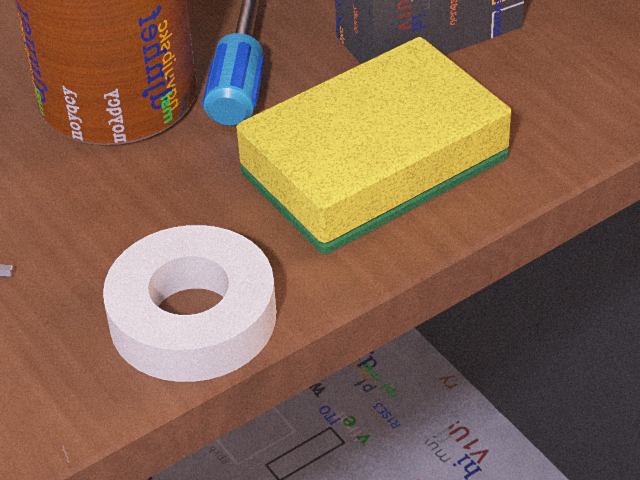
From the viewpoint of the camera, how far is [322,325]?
63.2 cm

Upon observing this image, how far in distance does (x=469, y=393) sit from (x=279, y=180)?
98.7 cm

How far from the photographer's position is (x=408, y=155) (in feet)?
2.156

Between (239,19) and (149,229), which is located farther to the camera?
(239,19)

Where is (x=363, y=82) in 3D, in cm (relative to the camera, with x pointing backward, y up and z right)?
(-69.2, 6.9, 1.9)

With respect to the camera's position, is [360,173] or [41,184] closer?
[360,173]

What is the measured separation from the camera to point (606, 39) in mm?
754

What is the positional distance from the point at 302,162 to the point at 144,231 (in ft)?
0.247

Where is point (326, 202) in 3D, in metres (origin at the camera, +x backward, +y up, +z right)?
(-0.640, 0.015, 0.003)

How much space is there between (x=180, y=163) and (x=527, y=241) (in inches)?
6.19

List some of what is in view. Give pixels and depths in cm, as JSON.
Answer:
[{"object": "screwdriver", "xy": [235, 72], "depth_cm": 70.9}]

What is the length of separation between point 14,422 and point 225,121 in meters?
0.181

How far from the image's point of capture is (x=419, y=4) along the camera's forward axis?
0.720m

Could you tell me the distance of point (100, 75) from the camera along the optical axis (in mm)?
679

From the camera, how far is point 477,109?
67.6 centimetres

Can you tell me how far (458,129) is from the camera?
2.190ft

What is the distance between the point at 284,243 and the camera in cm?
66.5

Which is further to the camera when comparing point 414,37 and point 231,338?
point 414,37
